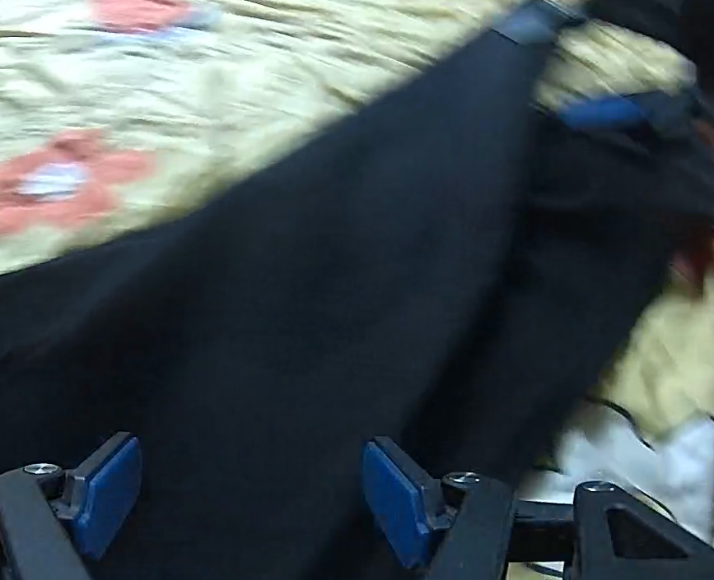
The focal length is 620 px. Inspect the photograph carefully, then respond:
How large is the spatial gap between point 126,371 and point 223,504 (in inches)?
2.41

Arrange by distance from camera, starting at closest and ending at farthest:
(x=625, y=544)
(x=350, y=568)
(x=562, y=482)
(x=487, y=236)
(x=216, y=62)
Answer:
(x=625, y=544) → (x=350, y=568) → (x=562, y=482) → (x=487, y=236) → (x=216, y=62)

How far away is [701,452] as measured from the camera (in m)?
0.197

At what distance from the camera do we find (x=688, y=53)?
266 mm

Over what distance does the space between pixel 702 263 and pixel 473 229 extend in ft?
0.423

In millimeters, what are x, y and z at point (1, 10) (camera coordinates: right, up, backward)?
(-357, 298, -512)

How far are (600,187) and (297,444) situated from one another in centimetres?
21.5

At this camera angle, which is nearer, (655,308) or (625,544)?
(625,544)

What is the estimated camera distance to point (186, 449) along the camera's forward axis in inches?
7.36

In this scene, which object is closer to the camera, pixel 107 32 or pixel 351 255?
pixel 351 255

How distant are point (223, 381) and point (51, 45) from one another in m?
0.382

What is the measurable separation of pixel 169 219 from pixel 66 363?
0.101 metres

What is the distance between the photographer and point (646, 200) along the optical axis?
0.997 ft

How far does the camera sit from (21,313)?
213mm

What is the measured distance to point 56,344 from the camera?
201 millimetres

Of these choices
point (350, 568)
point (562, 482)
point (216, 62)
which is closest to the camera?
point (350, 568)

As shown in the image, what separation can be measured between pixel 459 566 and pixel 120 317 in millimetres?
172

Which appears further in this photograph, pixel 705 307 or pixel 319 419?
pixel 705 307

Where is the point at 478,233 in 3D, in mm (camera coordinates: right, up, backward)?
(53, 24, -263)

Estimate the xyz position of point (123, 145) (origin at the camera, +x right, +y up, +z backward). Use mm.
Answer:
(-130, 83, -323)

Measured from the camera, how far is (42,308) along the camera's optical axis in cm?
21.5

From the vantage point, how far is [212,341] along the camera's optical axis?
8.48 inches

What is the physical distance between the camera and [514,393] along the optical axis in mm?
217
